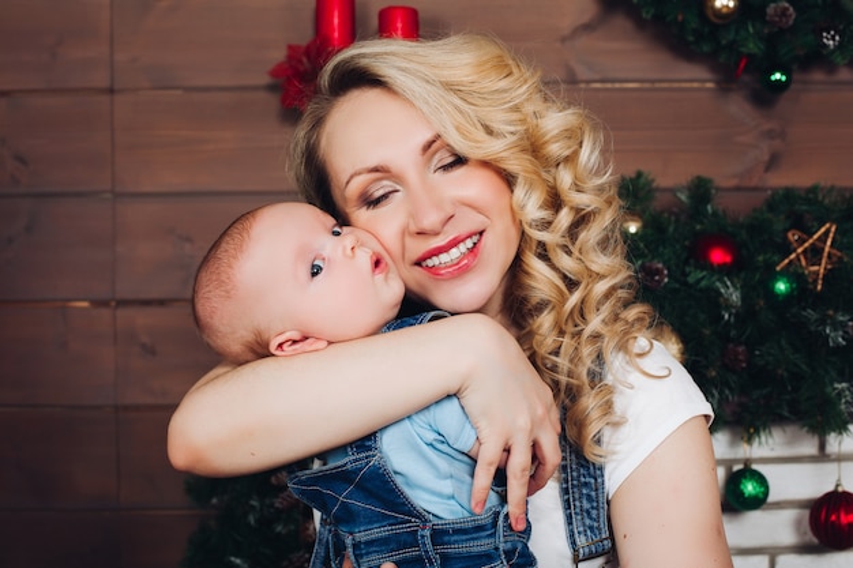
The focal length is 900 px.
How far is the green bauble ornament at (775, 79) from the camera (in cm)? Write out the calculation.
Edge pixels: (762, 78), (792, 78)
True size ≈ 7.3 cm
Apparent size = 792 - 762 = 30 px
Distance = focal length × true size / apparent size = 900 × 7.3 / 30 = 219.0 cm
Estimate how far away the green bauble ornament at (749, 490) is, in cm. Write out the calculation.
Edge pixels: (747, 462), (747, 511)
True size ≈ 11.2 cm
Apparent size = 511 - 462 = 49 px
Distance = focal length × true size / apparent size = 900 × 11.2 / 49 = 205.7 cm
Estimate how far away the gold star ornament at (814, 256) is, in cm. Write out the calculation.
Edge pixels: (835, 224), (807, 280)
True size ≈ 13.9 cm
Apparent size = √((835 - 807)² + (280 - 224)²) = 63 px
Distance = focal length × true size / apparent size = 900 × 13.9 / 63 = 198.6 cm
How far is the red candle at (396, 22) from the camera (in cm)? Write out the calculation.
Edge pixels: (377, 22), (419, 22)
True size ≈ 9.9 cm
Apparent size = 419 - 377 = 42 px
Distance = focal length × true size / apparent size = 900 × 9.9 / 42 = 212.1 cm
